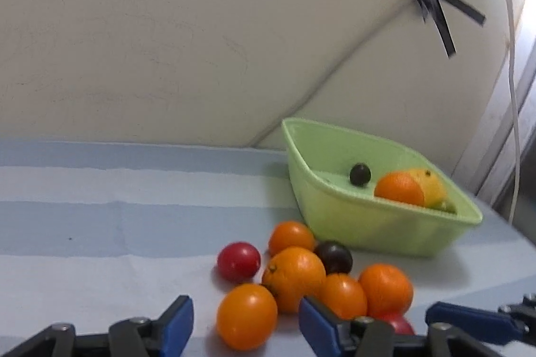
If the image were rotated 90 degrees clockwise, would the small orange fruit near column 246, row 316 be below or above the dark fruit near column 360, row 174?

above

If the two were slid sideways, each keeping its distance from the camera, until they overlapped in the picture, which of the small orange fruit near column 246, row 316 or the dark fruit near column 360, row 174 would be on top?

the small orange fruit

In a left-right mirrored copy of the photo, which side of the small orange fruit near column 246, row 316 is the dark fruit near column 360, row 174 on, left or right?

left

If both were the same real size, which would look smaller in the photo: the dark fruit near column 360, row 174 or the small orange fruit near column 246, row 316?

the dark fruit

